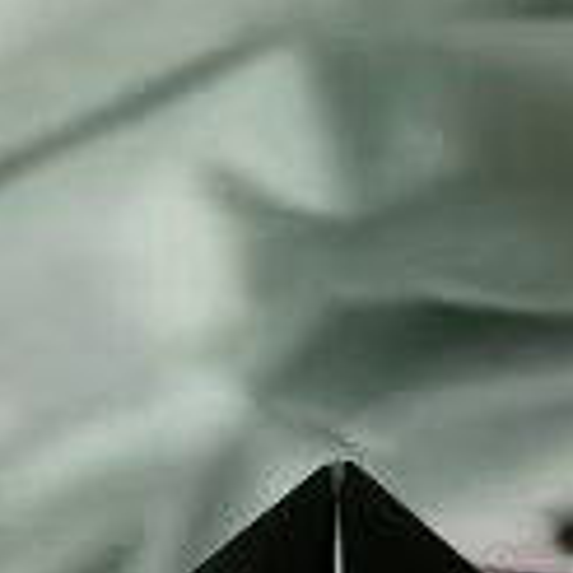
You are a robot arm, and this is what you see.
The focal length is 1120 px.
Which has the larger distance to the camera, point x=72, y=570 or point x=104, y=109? point x=72, y=570
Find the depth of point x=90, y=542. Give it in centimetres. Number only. 19.7
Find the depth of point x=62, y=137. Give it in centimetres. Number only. 15.8
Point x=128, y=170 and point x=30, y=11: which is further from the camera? point x=128, y=170
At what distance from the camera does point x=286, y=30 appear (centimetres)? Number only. 17.1
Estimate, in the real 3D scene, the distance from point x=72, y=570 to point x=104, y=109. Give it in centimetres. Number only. 8.5
